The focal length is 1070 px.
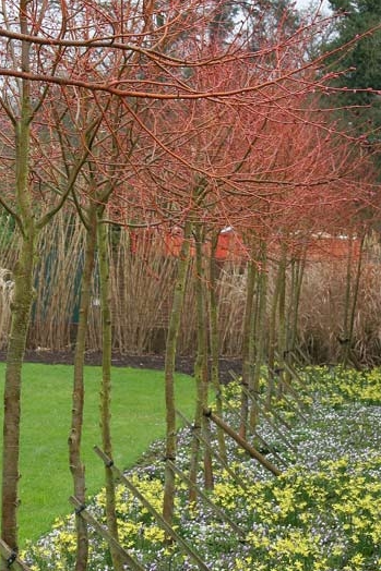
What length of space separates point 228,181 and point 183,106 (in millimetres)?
2230

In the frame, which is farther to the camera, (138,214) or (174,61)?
(138,214)

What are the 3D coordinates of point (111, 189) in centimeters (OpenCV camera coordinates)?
(-33, -41, 452)

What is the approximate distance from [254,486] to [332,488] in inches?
23.2

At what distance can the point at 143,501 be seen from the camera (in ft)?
17.9

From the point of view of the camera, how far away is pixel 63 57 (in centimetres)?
398

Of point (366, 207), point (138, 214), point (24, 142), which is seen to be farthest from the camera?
point (366, 207)

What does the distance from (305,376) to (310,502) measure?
26.7ft

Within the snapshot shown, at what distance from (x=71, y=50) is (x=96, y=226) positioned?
43.1 inches

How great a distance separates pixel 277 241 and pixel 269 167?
501 cm

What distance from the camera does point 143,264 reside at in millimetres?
16947

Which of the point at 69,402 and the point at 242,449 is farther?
the point at 69,402

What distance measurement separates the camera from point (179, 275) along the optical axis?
6.74m

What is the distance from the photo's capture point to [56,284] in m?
17.7

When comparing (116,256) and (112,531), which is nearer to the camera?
(112,531)

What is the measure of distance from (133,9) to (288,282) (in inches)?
547

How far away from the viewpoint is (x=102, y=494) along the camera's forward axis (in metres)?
8.26

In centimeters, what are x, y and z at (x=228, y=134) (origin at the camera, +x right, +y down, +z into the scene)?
(23, -90, 644)

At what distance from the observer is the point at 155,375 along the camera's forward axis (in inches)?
617

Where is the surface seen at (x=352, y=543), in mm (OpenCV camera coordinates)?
(993, 1587, 6517)

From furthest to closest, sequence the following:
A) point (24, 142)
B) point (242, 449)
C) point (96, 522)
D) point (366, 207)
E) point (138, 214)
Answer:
point (366, 207) > point (242, 449) > point (138, 214) > point (96, 522) > point (24, 142)

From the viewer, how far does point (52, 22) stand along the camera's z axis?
17.2ft

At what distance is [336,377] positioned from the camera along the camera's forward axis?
51.6ft
